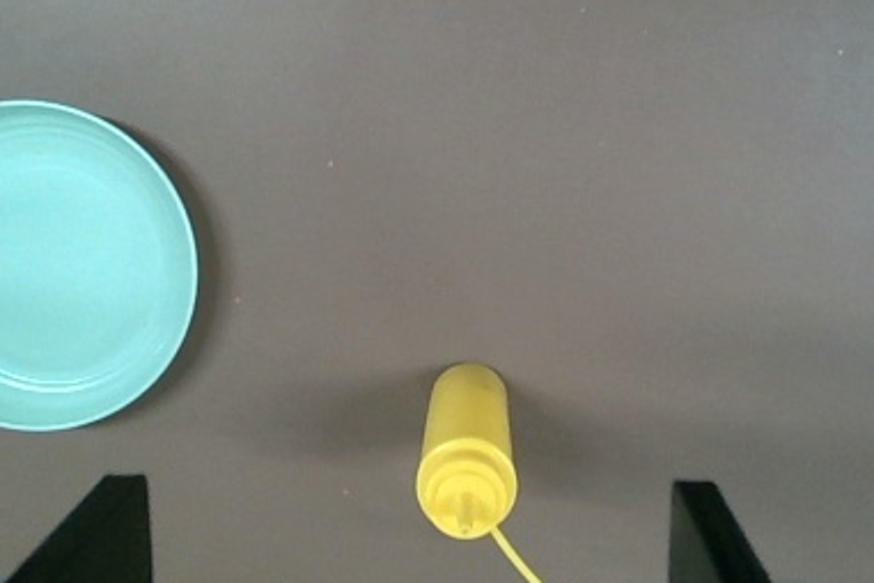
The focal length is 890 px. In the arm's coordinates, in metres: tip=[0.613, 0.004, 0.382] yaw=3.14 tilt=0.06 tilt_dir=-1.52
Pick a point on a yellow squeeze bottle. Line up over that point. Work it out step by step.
Yellow squeeze bottle: at (466, 471)
Spot straight below the gripper: (454, 239)
Gap right in the picture ≈ 0.007 m
Gap up in the picture ≈ -0.091 m
Picture right, in the arm's axes = (cos(yaw), sin(yaw)) = (cos(3.14), sin(3.14)) = (-1.000, 0.002)
Picture up, in the arm's axes = (-sin(yaw), cos(yaw)) = (-0.002, -1.000)
Move = gap right × picture right + gap up × picture up = 0.007 × (-1.000, 0.002) + (-0.091) × (-0.002, -1.000) = (-0.007, 0.091) m
Goal = tip + move = (0.613, 0.004) + (-0.007, 0.091) = (0.606, 0.095) m
Distance to move = √((-0.007)² + 0.091²) = 0.091 m
Lined up already (within 0.02 m)? 0.091 ≥ 0.02, so no
